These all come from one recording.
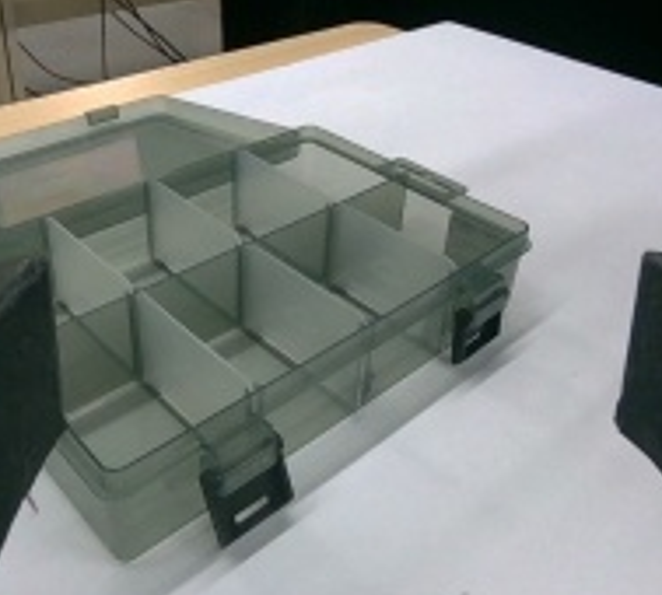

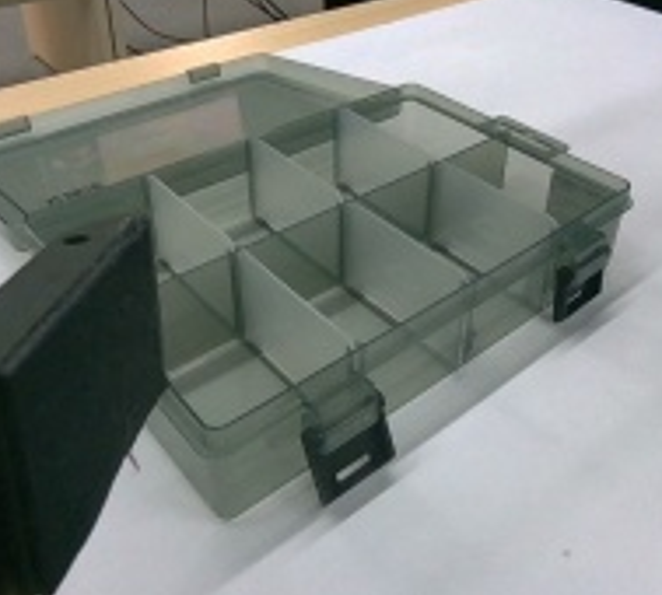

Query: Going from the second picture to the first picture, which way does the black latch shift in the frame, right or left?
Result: left
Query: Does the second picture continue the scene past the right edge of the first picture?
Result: no
